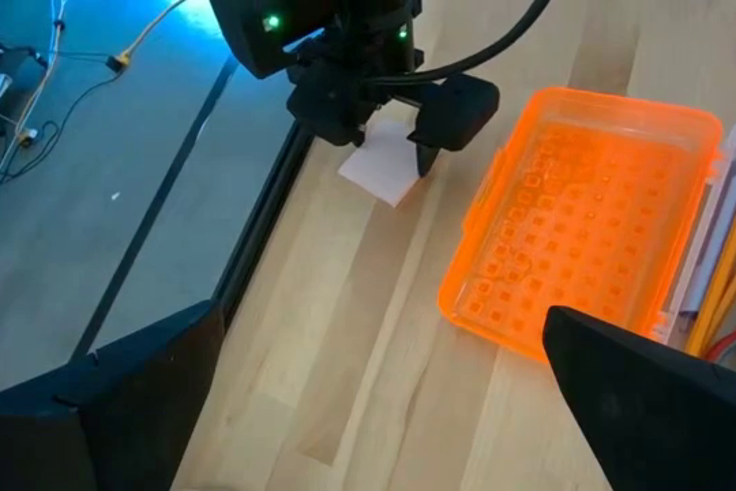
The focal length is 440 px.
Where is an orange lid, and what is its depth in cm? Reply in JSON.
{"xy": [581, 217], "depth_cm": 34.5}
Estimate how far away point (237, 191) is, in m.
1.516
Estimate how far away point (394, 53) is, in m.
0.322
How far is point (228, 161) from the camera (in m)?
1.589
